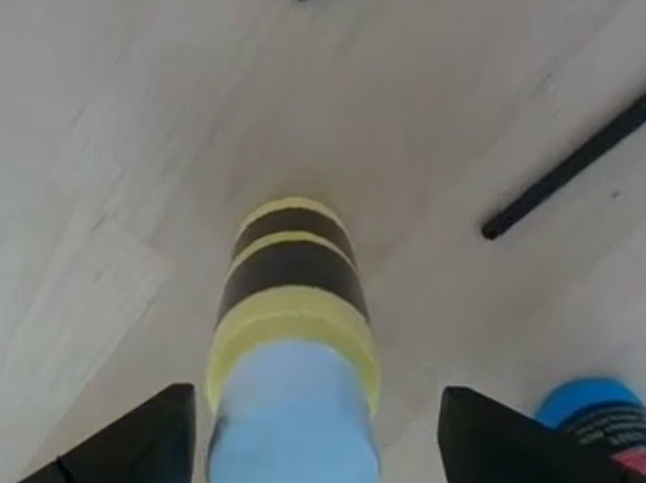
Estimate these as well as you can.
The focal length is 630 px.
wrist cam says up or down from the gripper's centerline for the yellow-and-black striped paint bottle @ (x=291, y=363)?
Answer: Up.
